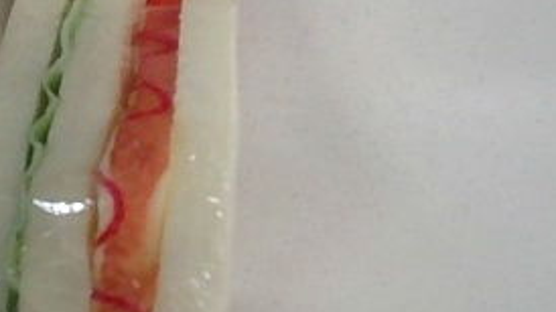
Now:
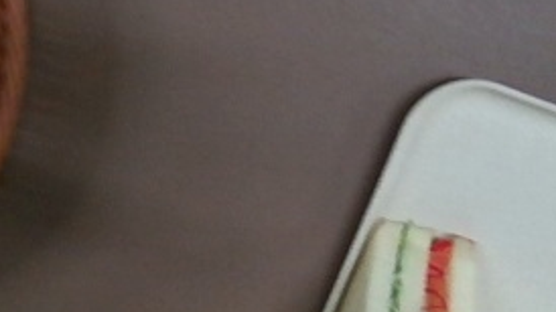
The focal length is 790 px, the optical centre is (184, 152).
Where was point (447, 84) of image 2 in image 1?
out of view
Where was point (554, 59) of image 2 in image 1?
out of view
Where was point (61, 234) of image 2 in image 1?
out of view
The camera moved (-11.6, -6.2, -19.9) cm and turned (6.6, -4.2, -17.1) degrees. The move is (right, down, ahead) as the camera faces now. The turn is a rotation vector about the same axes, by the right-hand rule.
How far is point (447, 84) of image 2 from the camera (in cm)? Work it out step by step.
Same point in image 1: out of view, so can't triangulate
Estimated depth ~ 38.1 cm
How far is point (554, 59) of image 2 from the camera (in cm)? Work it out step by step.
Same point in image 1: out of view, so can't triangulate
Estimated depth ~ 37.5 cm
